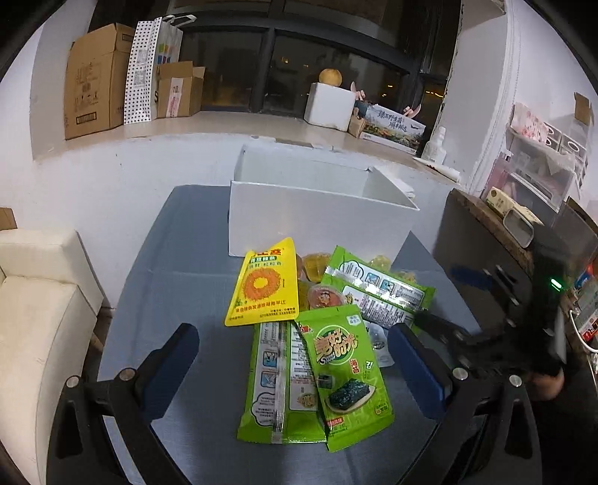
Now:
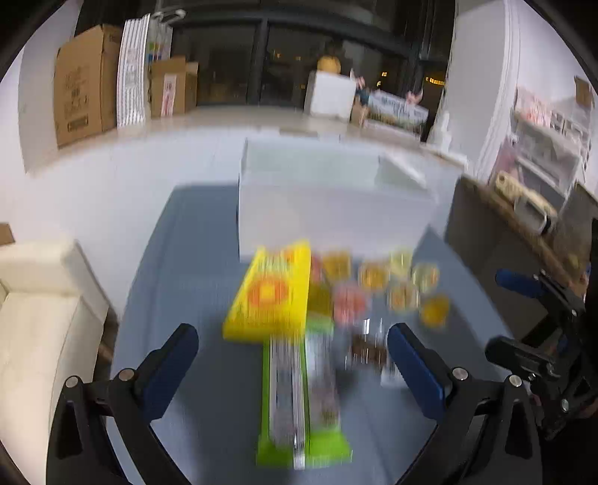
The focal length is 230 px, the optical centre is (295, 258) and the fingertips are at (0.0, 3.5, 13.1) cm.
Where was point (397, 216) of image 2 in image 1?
[379, 224]
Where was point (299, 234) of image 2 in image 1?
[286, 237]
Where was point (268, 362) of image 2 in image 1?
[256, 347]
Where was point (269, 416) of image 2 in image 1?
[253, 395]
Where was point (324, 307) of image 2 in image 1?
[303, 303]
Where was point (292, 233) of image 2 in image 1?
[280, 235]
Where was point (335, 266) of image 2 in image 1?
[314, 266]
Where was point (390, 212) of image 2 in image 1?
[371, 220]
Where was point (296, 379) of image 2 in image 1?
[280, 364]
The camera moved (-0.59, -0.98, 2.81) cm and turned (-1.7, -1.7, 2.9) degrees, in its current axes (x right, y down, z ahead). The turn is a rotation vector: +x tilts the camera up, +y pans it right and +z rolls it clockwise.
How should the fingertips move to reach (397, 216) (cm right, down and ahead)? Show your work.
Match in image 1: (379, 224)
Lens distortion: too large to triangulate
Estimated depth ~ 29.8 cm
Right of the camera ~ 14.5 cm
Down from the camera ~ -5.9 cm
Offset = (right, down, depth) - fingertips = (14.5, -5.9, 29.8) - (0.0, 3.5, 13.1) = (14.5, -9.4, 16.7) cm
Would closing now pinch that exact spot? no
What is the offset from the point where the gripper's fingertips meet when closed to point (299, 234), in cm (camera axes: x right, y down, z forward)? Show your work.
Match in image 1: (286, 237)
Lens distortion: small
Without the rotation = (286, 237) rotated by (1.7, 1.7, -2.9) degrees = (292, 230)
Shift in x = 292 - 299 = -7 px, too small to triangulate
Estimated depth ~ 29.5 cm
Right of the camera = (x - centre x) * depth / focal length = (299 - 295) * 29.5 / 230 = 0.5 cm
Down from the camera = (y - centre y) * depth / focal length = (234 - 258) * 29.5 / 230 = -3.1 cm
Offset = (right, down, depth) - fingertips = (0.5, -3.1, 29.5) - (0.0, 3.5, 13.1) = (0.5, -6.6, 16.4) cm
Would closing now pinch that exact spot? no
